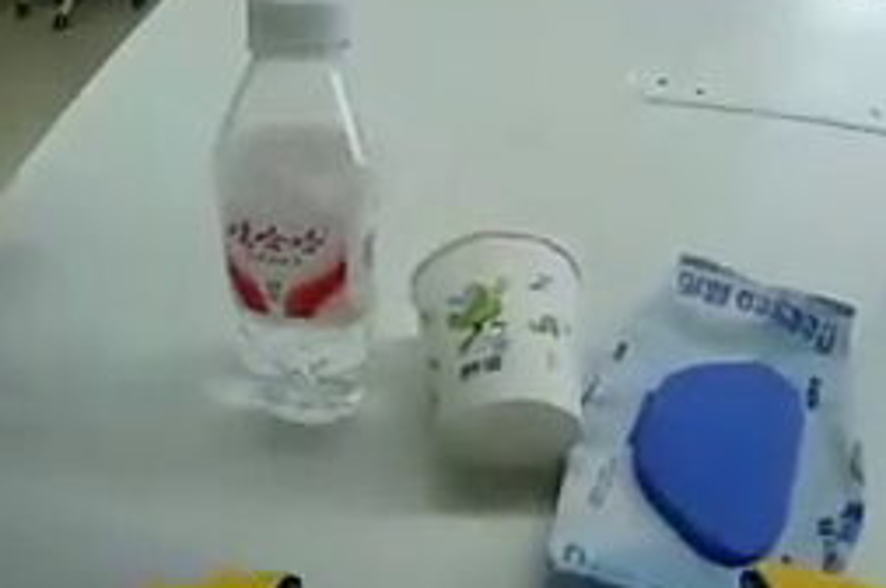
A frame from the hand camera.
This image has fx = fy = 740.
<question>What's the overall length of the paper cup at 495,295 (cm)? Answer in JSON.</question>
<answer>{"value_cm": 9.2}</answer>
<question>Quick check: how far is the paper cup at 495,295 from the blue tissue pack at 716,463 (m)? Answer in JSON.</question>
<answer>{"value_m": 0.115}</answer>
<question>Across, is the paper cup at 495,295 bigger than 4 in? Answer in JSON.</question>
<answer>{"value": false}</answer>
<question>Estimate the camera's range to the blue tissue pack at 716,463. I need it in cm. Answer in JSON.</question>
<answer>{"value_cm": 29.0}</answer>
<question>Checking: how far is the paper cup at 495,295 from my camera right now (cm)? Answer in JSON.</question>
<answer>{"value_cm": 28.2}</answer>
